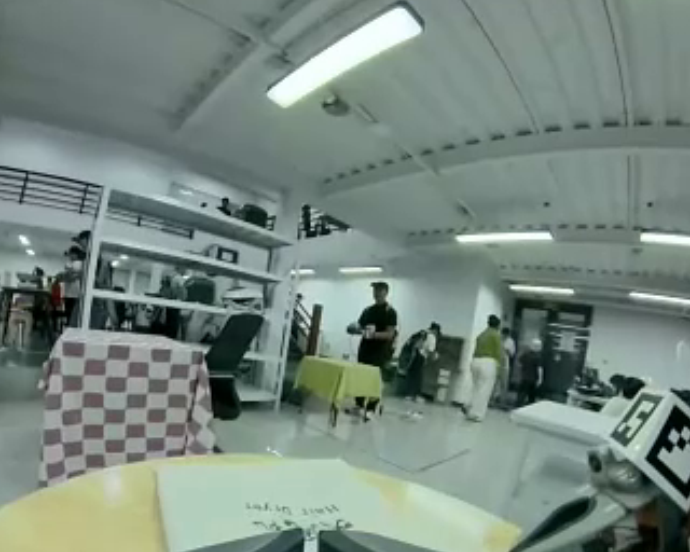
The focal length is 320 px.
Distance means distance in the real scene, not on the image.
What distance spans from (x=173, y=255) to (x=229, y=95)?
5.045ft

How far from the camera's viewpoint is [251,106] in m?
3.020

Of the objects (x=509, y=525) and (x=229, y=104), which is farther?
(x=229, y=104)

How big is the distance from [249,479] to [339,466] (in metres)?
0.155

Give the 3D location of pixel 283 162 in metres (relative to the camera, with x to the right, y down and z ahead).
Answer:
(-0.725, -1.408, 4.058)

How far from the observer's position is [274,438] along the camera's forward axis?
2362 millimetres

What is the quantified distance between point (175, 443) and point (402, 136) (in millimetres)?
3241

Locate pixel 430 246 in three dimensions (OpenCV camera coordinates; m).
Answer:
(1.407, -0.509, 5.540)

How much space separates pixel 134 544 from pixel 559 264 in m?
6.648

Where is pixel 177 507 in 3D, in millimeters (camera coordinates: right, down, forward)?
(-155, 206, 223)

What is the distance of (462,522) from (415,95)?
9.867 feet

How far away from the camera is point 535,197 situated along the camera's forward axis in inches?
148.39

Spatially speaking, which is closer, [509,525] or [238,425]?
[509,525]

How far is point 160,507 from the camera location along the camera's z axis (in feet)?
0.727

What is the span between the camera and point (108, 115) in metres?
2.740

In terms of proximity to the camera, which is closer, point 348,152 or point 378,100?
point 378,100

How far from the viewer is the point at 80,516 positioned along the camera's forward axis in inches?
6.89

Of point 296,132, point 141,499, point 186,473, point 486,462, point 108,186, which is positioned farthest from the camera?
point 296,132

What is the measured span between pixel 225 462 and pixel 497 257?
20.302 ft

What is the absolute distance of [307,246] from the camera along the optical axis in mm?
6177

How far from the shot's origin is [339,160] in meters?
3.921

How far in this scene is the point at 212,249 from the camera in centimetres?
300.1

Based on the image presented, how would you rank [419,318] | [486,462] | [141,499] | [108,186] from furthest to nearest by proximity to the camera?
[419,318], [486,462], [108,186], [141,499]
